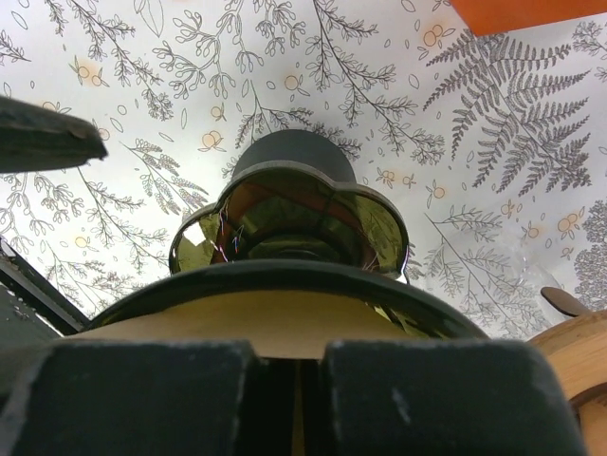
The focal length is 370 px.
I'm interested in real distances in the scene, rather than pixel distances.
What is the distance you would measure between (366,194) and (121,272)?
242 millimetres

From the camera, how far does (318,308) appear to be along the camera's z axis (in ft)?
0.318

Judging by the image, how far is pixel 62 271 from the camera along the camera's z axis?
0.299 metres

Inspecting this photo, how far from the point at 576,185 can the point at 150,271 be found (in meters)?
0.339

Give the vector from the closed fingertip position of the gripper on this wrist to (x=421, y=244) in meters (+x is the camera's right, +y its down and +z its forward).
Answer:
(0.098, -0.005, 0.147)

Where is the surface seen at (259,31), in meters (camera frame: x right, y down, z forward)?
(-0.027, -0.125, 0.235)

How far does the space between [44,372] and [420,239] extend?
28.8 centimetres

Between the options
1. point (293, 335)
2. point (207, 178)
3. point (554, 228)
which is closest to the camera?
point (293, 335)

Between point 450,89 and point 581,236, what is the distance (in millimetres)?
167

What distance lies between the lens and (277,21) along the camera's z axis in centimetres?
23.2

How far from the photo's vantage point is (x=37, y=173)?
267 mm

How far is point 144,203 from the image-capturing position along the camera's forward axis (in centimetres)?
27.8

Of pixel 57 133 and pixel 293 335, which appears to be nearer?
pixel 57 133

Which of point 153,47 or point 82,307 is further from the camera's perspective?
point 82,307

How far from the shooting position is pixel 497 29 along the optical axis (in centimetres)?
21.0

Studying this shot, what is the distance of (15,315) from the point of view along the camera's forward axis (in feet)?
1.024

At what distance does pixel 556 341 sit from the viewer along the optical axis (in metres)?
0.160

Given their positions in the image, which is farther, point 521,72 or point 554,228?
point 554,228

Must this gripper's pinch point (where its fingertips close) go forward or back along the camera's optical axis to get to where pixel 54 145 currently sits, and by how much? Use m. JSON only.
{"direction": "back", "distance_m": 0.098}

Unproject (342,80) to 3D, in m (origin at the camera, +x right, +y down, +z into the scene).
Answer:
(0.027, -0.099, 0.247)

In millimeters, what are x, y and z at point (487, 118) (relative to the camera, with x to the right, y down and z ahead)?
(131, -78, 259)

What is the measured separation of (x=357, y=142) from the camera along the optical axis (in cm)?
26.4

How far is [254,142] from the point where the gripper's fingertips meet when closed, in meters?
0.137

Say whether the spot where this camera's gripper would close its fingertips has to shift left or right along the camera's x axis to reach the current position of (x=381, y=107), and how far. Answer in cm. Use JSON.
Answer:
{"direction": "right", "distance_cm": 5.7}

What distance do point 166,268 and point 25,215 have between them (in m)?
0.111

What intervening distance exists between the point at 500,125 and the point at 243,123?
0.181m

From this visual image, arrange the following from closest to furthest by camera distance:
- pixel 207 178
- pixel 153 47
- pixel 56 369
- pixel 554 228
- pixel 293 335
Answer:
pixel 56 369
pixel 293 335
pixel 153 47
pixel 207 178
pixel 554 228
